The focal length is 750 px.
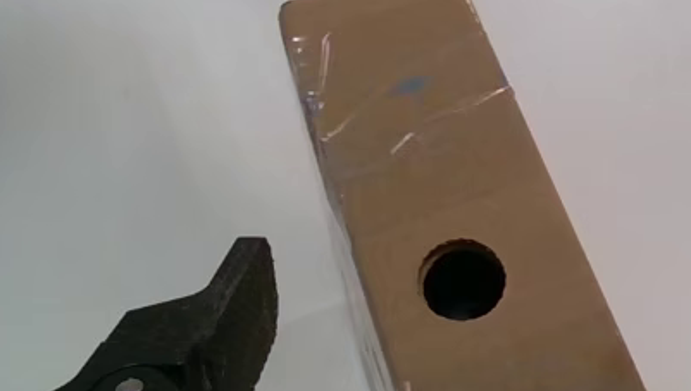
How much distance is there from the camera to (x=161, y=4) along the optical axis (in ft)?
1.70

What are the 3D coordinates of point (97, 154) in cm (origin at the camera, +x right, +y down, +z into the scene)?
(-14.4, -2.4, 47.6)

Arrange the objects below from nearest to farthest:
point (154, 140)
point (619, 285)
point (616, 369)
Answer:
point (616, 369) < point (619, 285) < point (154, 140)

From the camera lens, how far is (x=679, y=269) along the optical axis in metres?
0.40

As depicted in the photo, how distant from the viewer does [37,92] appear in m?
0.50

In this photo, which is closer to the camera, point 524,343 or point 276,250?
point 524,343

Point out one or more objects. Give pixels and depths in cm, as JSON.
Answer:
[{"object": "box", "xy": [476, 300], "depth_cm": 16.9}]

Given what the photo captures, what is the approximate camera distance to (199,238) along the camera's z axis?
44.4 cm

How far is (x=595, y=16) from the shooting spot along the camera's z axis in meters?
0.48

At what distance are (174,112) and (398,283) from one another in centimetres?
34.8

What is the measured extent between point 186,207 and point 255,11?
142 millimetres

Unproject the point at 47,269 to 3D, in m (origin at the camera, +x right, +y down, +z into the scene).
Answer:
(-0.163, 0.042, 0.447)

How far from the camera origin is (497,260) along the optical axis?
0.527 ft

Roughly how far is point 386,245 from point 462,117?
37 mm

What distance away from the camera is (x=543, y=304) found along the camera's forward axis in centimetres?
15.5

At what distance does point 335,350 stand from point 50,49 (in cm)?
27.2

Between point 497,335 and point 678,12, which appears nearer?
point 497,335

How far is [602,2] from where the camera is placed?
18.92 inches
